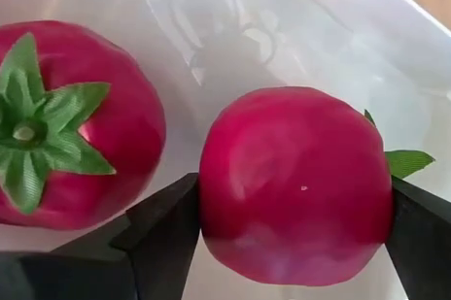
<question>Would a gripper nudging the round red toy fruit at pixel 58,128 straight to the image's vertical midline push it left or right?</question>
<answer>right</answer>
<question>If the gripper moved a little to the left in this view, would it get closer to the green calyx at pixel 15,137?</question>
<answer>yes</answer>
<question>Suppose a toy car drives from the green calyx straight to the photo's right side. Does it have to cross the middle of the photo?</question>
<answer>yes</answer>
